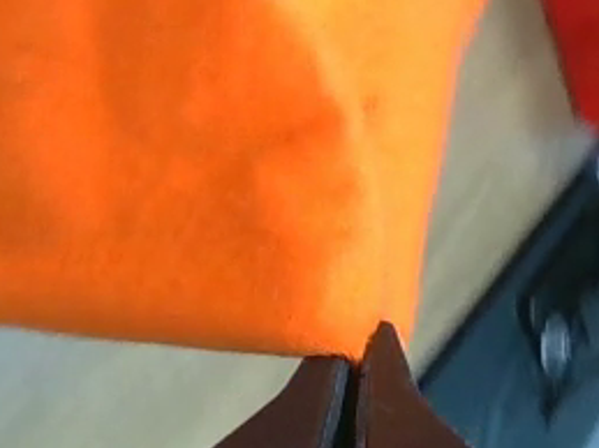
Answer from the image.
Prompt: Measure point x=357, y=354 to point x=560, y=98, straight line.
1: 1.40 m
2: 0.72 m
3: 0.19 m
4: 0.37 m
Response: 4

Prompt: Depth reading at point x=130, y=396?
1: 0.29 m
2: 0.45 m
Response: 1

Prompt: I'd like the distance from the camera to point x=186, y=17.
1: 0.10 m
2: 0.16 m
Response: 2

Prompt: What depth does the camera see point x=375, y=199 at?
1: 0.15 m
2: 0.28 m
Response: 1

